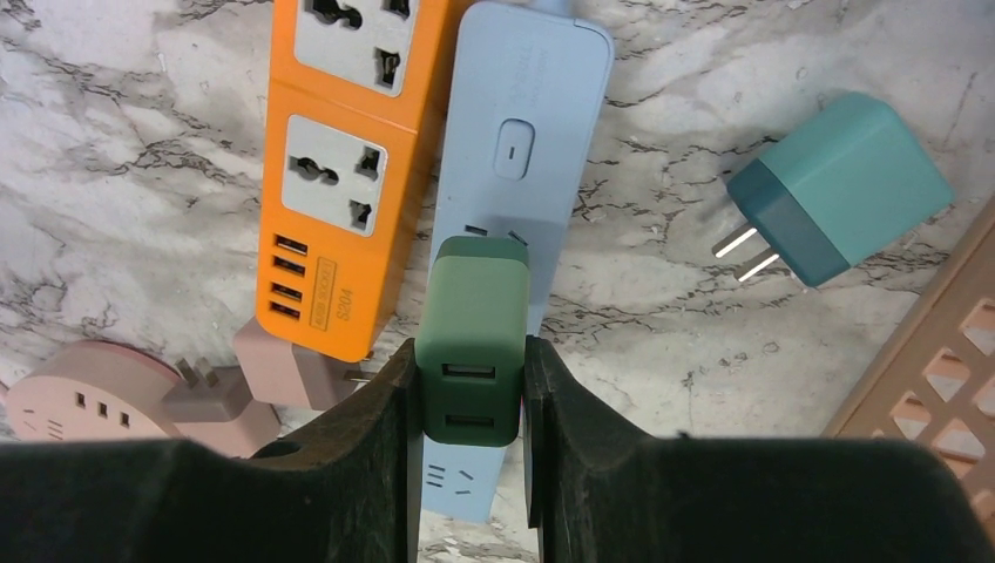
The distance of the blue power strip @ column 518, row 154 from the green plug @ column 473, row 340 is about 0.066 meters.
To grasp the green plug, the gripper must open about 0.025 meters.
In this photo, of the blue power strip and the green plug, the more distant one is the blue power strip.
